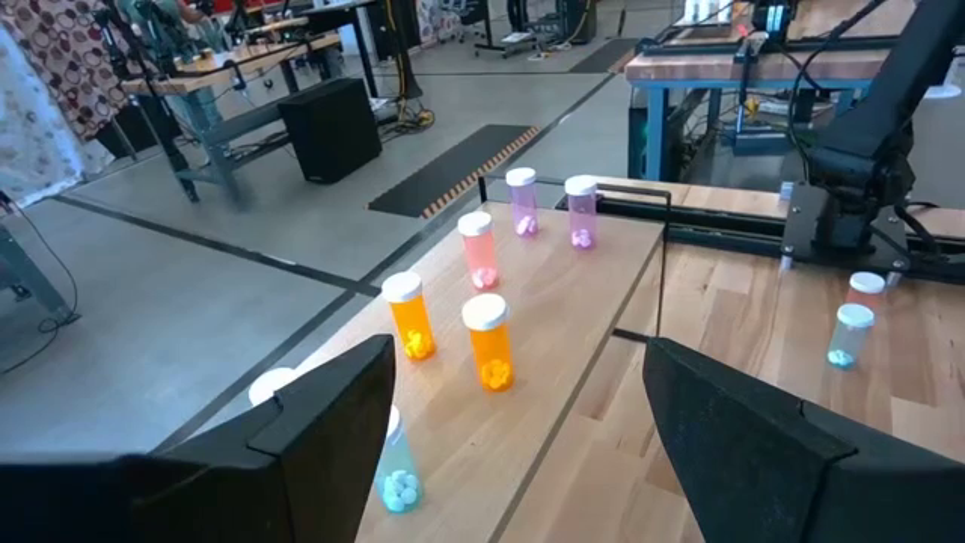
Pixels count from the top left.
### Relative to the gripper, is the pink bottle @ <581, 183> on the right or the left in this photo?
right

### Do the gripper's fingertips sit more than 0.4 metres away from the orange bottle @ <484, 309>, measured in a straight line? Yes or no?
no

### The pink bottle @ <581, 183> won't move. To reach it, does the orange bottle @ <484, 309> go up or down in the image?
up

